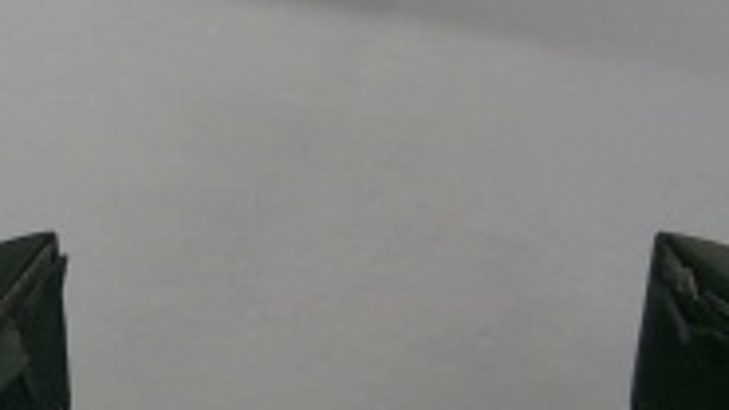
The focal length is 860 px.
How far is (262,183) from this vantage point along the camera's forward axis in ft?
0.653

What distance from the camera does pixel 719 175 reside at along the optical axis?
0.198 m

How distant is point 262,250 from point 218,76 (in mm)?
55

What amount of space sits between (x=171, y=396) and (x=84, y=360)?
0.069 feet

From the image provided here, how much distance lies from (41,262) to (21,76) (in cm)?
14.8

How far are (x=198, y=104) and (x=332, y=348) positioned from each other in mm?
76

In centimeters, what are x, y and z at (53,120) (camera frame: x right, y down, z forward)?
(-7.9, -2.2, 21.2)

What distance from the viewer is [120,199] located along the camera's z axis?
0.647ft

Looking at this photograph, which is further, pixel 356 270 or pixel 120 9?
pixel 120 9

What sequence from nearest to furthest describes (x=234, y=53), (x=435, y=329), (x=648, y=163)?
1. (x=435, y=329)
2. (x=648, y=163)
3. (x=234, y=53)

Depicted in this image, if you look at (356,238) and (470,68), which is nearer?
(356,238)

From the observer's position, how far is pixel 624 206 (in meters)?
0.193

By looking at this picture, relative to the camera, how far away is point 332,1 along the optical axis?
234 millimetres

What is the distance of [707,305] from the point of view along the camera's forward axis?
0.291ft

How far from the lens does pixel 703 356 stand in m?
0.088

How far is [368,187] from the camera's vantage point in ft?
0.649

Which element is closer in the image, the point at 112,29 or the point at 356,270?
the point at 356,270

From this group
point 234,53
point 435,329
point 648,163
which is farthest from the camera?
point 234,53

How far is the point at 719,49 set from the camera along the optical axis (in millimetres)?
220

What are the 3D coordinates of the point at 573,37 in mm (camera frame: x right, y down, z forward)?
(52, -42, 223)

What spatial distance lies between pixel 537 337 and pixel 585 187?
4.0cm

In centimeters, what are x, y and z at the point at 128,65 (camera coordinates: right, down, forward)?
(-6.3, -3.7, 22.2)

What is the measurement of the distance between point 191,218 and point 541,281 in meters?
0.078
